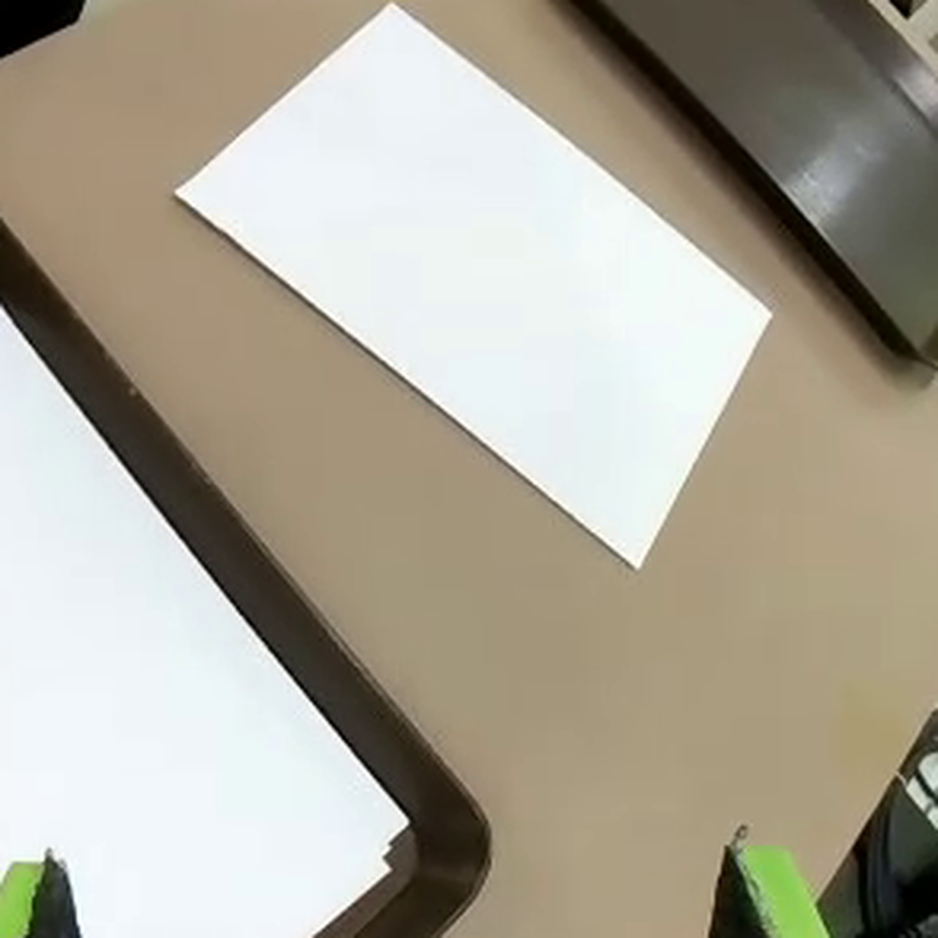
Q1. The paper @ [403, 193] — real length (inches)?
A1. about 11.7 in

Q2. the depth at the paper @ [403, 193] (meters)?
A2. about 0.595 m

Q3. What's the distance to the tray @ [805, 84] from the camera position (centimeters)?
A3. about 77.1 cm

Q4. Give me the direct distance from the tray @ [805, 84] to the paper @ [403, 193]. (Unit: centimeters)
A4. about 38.5 cm

